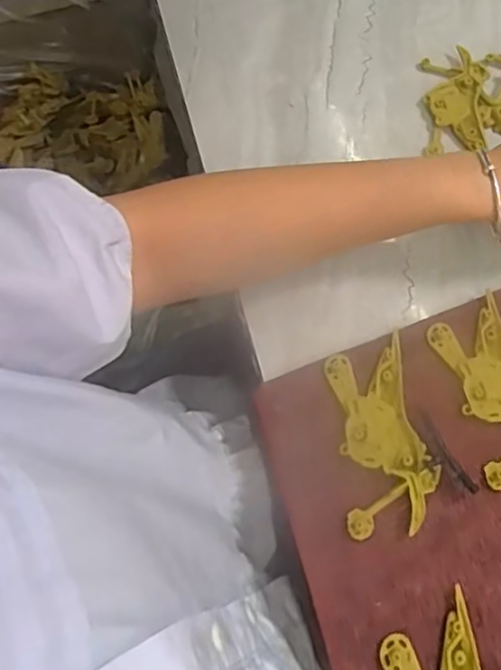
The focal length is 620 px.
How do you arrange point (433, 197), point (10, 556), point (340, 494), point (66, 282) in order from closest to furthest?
1. point (10, 556)
2. point (66, 282)
3. point (433, 197)
4. point (340, 494)

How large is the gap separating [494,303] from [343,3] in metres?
0.294

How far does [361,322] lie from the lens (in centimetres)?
40.9

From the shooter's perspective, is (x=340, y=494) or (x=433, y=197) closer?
(x=433, y=197)

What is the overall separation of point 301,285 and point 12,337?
19.4 cm

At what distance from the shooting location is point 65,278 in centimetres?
28.5

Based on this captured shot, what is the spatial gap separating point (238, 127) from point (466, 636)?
35.7cm

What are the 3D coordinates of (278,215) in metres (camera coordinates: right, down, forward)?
(0.016, -0.068, 0.348)

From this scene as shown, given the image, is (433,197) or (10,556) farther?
(433,197)

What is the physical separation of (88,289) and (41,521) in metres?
0.092

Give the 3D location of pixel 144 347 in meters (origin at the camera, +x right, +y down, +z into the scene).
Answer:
(-0.079, 0.002, 0.553)

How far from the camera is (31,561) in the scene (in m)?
0.245

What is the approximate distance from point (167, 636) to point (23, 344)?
0.123 meters

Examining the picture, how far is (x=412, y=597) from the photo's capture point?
0.356m

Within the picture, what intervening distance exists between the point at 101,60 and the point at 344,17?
38.2 centimetres

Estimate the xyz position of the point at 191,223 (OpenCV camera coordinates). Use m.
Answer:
(-0.030, -0.063, 0.348)

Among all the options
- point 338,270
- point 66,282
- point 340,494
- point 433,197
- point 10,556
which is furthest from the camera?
point 338,270

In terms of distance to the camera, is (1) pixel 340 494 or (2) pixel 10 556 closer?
(2) pixel 10 556

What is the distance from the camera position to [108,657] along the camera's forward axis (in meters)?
0.249

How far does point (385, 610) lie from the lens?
357mm

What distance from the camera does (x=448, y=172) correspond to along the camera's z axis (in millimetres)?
325

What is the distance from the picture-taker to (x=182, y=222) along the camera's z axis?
34.8cm

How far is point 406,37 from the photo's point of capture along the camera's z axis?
458 millimetres
